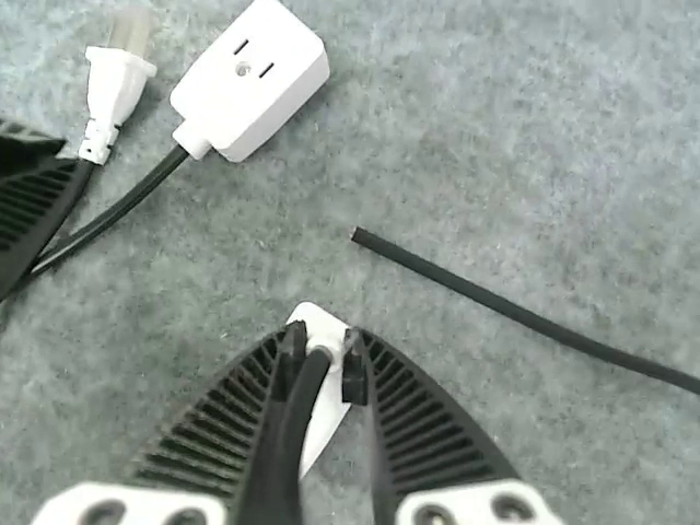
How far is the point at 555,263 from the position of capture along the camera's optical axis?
179mm

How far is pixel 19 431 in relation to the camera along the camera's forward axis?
0.532ft

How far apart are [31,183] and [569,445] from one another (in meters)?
0.20

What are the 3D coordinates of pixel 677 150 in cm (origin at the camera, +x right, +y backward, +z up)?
(12.5, -18.7, 4.0)

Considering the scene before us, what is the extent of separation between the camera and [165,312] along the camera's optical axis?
174mm

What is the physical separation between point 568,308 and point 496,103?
0.278 feet

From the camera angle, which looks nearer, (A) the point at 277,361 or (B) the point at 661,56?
(A) the point at 277,361

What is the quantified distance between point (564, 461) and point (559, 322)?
0.04 m

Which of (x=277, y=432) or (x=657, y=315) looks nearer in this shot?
(x=277, y=432)

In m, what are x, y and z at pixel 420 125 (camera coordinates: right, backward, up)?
(0.030, -0.196, 0.052)

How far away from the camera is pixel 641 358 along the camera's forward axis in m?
0.17

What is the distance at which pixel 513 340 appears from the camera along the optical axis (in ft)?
0.57

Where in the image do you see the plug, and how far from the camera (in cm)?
(115, 71), 18.4 cm

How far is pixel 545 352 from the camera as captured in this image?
0.564 ft

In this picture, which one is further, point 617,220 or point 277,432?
point 617,220

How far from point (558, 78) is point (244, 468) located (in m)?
0.18

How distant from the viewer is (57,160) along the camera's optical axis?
6.99 inches

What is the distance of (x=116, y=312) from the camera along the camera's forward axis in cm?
17.3
